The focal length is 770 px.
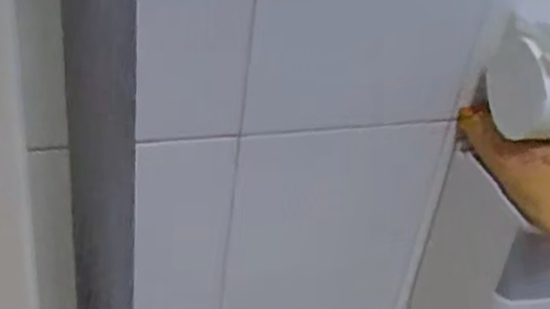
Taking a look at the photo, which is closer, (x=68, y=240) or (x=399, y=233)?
(x=68, y=240)

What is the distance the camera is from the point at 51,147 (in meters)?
0.58

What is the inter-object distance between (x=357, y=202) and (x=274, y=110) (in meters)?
0.16

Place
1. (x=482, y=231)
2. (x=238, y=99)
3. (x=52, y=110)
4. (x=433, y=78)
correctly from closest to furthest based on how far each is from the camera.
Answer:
(x=52, y=110) → (x=238, y=99) → (x=433, y=78) → (x=482, y=231)

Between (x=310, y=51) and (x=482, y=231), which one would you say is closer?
(x=310, y=51)

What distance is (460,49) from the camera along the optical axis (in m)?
0.67

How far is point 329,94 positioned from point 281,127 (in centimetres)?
5.0

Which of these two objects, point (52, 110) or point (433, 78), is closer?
point (52, 110)

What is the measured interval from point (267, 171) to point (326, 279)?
0.17 m

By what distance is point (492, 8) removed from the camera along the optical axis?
2.060ft

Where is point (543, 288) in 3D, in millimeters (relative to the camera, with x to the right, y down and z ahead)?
(238, 119, 668)

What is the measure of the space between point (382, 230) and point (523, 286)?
0.16m

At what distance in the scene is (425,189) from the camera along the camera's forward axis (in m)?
0.76

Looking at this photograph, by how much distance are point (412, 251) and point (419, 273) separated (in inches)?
1.19

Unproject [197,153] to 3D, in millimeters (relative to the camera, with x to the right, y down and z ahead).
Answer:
(-66, -1, 654)

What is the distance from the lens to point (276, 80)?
1.971 feet

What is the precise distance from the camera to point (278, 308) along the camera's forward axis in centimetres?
80.5

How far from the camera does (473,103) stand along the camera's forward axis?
0.71 metres

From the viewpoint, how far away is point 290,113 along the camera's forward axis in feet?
2.11

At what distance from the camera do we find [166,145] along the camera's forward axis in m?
0.64

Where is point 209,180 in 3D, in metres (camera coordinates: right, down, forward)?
(-0.058, 0.023, 0.683)

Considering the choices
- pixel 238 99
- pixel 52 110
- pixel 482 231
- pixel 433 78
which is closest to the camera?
pixel 52 110
